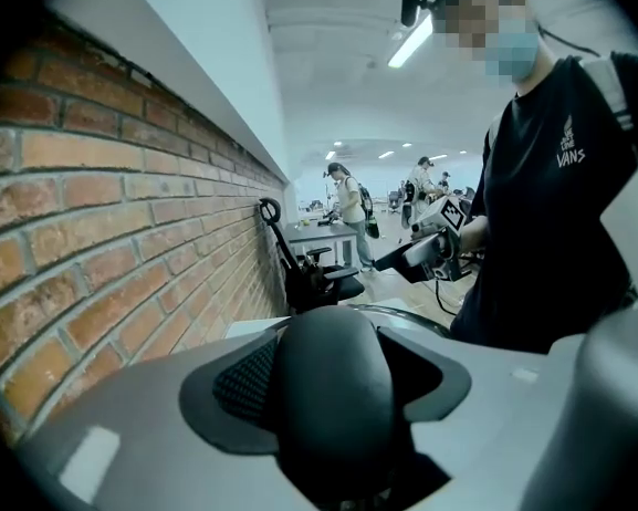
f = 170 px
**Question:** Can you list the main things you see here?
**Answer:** Brick wall, black chair, table, people, ceiling lights

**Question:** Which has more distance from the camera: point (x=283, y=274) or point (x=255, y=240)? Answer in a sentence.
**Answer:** Point (x=283, y=274) lies farther out.

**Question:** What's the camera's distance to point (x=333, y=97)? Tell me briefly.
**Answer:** Maybe 7.0 feet.

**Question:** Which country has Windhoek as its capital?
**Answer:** Namibia

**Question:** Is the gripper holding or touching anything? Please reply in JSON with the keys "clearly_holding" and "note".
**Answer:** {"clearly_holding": null, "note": "A rounded black shape fills the front of the view, but it is unclear whether it is part of the gripper or something it touches."}

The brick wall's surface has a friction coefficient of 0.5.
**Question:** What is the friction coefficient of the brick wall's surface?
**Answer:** 0.5

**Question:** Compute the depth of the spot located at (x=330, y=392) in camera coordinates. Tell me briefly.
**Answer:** 0.2 feet or so.

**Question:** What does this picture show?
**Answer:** It shows a bright indoor workspace with a brick wall on the left, a masked person in a dark T-shirt holding a device on the right, and other people standing near tables in the background.

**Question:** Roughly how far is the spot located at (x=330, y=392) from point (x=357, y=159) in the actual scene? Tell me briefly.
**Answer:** Looks like 17.4 feet.

